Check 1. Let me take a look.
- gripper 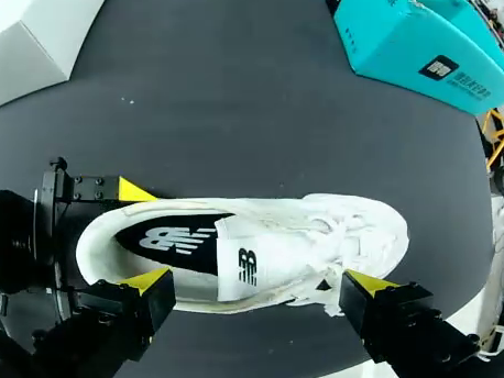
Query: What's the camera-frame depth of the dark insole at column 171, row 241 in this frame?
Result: Approx. 175 mm.
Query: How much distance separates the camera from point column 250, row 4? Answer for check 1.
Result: Approx. 284 mm.
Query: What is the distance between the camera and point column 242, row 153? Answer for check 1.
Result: Approx. 243 mm.
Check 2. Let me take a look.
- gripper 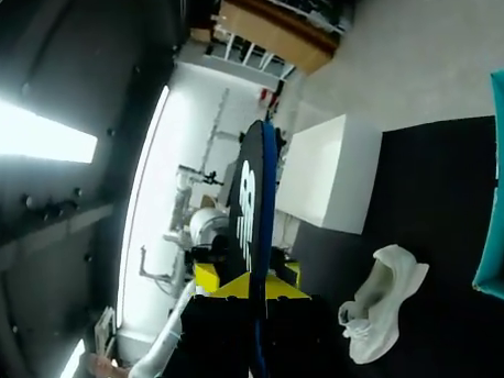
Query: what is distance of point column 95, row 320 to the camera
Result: Approx. 4071 mm.
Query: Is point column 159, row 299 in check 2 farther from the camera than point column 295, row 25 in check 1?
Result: Yes.
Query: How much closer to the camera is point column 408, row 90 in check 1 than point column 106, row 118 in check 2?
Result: 3489 mm.
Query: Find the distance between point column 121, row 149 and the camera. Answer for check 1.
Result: Approx. 225 mm.
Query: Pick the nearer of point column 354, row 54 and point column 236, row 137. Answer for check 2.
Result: Point column 354, row 54.
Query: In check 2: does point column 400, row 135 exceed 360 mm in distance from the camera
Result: Yes.
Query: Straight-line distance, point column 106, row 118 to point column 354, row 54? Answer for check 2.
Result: Approx. 4372 mm.
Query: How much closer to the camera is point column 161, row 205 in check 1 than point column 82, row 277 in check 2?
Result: 3896 mm.
